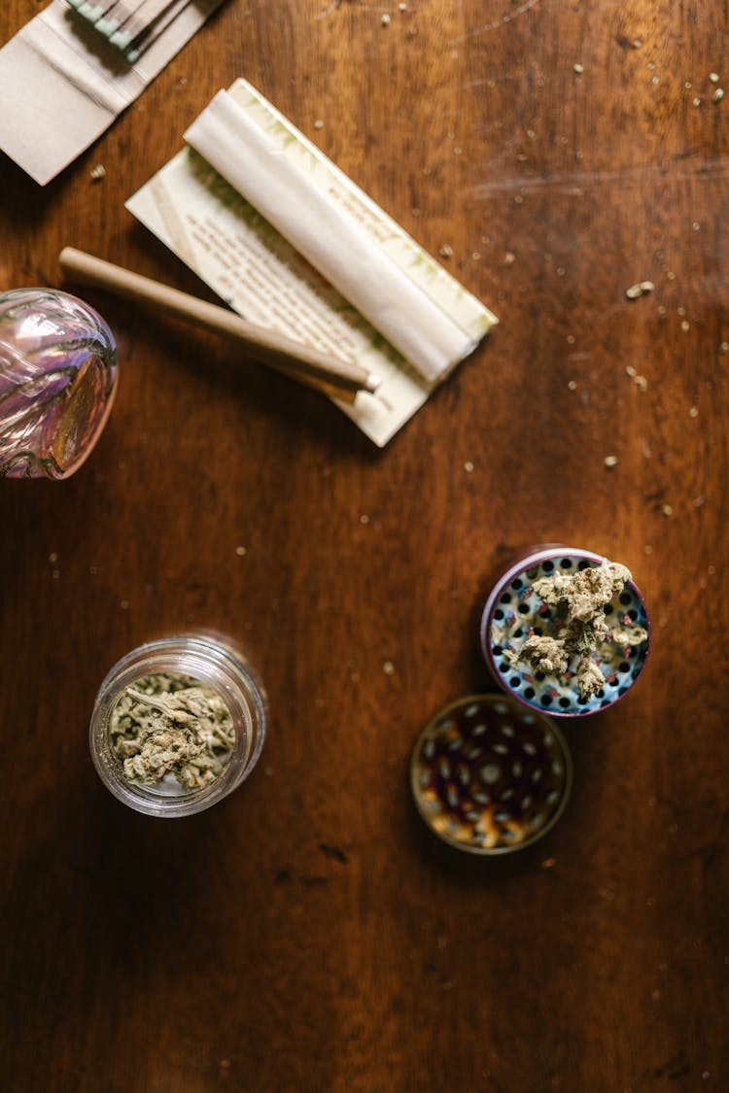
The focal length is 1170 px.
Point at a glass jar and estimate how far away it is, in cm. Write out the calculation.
Location: (202, 673)
Endpoints: (123, 802), (233, 647)
Size in pixels = √((233 - 123)² + (802 - 647)²) = 190 px
Actual size ≈ 5.7 cm
Distance = focal length · actual size / size in pixels = 1170 · 5.7 / 190 = 35.1 cm
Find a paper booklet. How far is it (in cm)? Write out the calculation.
Location: (310, 254)
Endpoints: (186, 139), (445, 375)
Size in pixels = √((445 - 186)² + (375 - 139)²) = 350 px
Actual size ≈ 11.0 cm
Distance = focal length · actual size / size in pixels = 1170 · 11.0 / 350 = 36.8 cm
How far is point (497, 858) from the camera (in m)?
0.385
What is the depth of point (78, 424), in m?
0.351
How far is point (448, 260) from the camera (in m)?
0.370
